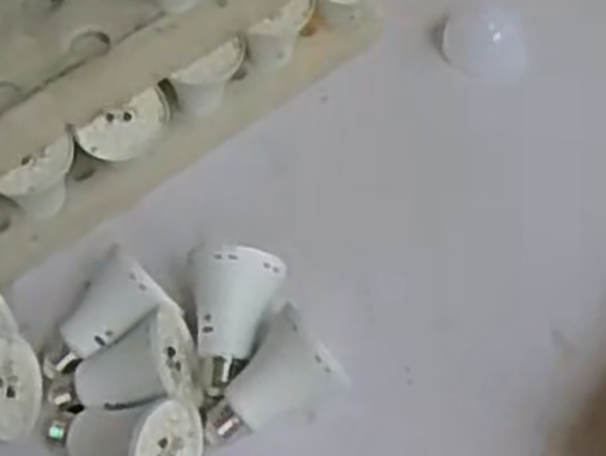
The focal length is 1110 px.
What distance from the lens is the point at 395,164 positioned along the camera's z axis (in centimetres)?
84.0

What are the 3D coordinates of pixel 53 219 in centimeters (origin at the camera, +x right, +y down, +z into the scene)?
(-18.1, -0.7, 81.6)

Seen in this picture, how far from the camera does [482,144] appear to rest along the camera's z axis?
0.837m

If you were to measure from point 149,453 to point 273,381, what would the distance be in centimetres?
9.9

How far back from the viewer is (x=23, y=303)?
80.6 cm

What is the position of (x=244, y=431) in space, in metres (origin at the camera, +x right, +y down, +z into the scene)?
(-0.036, 0.127, 0.706)

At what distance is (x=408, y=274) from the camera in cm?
78.3

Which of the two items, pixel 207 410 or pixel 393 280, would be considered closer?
pixel 207 410

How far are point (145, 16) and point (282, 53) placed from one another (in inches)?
5.26

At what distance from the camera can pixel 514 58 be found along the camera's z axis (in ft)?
2.891

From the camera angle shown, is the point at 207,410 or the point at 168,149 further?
the point at 168,149

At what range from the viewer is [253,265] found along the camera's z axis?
72.6 centimetres

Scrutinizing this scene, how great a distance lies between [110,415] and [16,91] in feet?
0.735

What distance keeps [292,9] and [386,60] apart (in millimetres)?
100

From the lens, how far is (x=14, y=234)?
0.805 m

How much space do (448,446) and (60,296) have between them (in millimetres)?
302

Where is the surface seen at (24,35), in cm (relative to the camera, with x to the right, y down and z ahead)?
(-19.4, -13.5, 77.7)

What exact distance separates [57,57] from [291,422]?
29.3 cm

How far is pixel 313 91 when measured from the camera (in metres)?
0.898

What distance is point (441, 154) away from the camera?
0.847m
